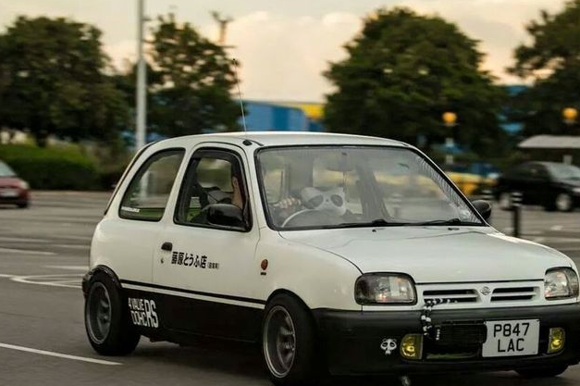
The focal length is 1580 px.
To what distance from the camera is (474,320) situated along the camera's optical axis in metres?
8.44

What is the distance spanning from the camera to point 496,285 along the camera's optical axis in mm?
8577

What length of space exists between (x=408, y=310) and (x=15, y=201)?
37.8 m

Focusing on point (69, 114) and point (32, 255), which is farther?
point (69, 114)

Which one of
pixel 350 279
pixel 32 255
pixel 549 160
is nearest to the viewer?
pixel 350 279

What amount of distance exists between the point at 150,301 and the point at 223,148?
1101 mm

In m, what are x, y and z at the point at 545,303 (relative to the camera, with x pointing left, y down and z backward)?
(-1.42, 0.61, -8.77)

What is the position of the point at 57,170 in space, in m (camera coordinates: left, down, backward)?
(10.29, -0.98, -69.92)

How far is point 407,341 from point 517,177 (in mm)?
41618

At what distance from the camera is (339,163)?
32.1 ft

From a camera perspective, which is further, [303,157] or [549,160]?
[549,160]

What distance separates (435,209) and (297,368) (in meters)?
1.67

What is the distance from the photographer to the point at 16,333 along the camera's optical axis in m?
12.2

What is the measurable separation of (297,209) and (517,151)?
7072cm

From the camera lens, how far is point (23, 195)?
4562 centimetres

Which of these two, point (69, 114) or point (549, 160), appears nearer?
point (549, 160)

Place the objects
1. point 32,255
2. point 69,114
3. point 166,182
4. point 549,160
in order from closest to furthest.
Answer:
point 166,182 < point 32,255 < point 549,160 < point 69,114

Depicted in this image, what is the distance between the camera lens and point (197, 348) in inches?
439

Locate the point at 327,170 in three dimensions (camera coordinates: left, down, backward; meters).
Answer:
(-0.23, -0.14, -9.75)

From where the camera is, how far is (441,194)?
998 centimetres

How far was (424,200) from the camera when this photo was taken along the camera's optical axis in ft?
32.2

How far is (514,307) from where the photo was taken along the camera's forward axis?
28.3ft

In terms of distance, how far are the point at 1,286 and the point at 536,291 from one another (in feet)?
31.6
